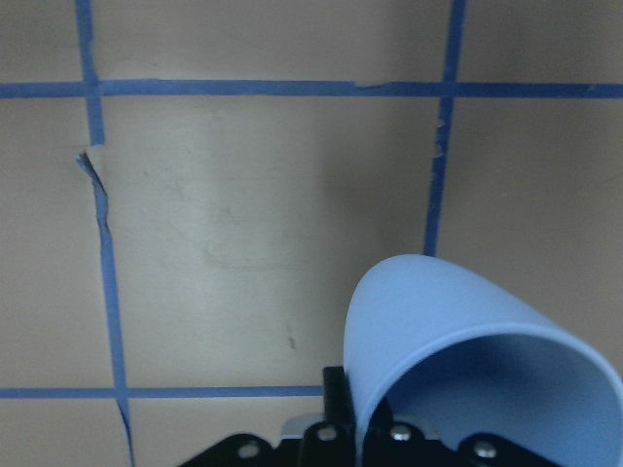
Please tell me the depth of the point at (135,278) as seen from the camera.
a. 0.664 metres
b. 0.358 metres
b

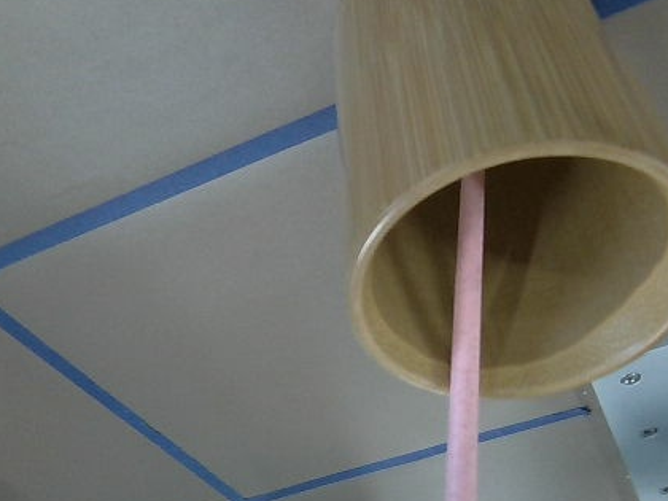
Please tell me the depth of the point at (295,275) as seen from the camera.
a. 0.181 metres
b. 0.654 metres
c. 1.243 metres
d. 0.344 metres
d

